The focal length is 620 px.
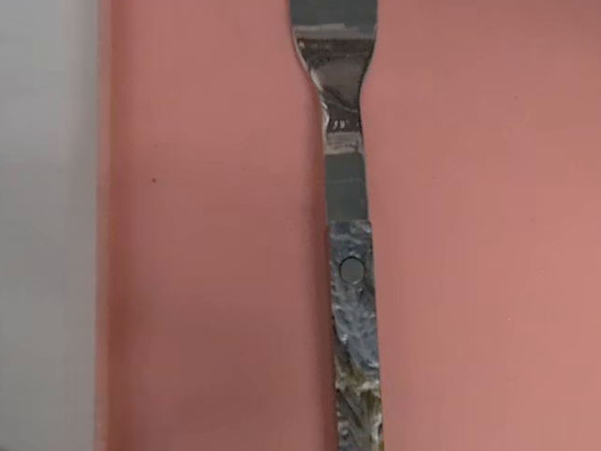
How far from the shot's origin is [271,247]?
0.165 metres

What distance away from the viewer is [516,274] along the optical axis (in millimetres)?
168

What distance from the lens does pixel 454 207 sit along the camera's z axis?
17.1 centimetres

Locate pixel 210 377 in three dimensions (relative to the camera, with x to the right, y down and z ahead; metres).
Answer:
(-0.022, 0.037, 0.157)

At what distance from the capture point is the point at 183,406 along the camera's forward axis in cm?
15.5

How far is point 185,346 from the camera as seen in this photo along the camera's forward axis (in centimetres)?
15.9

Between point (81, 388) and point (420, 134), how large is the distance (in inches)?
4.29

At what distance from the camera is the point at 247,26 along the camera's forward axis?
177mm

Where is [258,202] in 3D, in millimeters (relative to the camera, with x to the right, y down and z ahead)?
(-10, -5, 167)

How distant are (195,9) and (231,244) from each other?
0.060m

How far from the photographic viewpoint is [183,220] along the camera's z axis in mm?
165

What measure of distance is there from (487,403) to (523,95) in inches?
3.22

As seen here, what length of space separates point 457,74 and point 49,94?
0.358 feet

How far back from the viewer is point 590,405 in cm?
16.2

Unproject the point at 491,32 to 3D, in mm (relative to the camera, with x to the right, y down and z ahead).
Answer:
(55, -50, 182)

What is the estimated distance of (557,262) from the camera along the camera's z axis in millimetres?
170

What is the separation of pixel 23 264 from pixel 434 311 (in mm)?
107

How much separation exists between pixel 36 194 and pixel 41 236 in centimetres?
1.0
